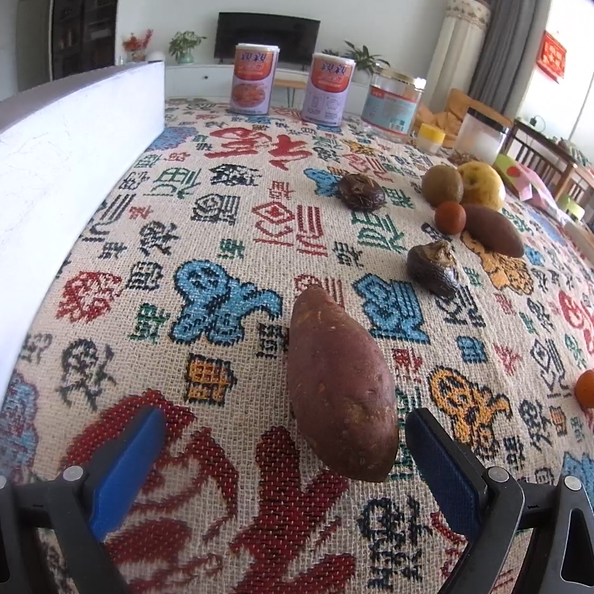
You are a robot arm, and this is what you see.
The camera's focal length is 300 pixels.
Would the jar be on the left or right hand side of a person facing the camera head-on? Format: JSON
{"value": "left"}
Which side should I shove the jar from, right or left, so it slides out of the frame across the closer side edge? Format: JSON
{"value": "left"}
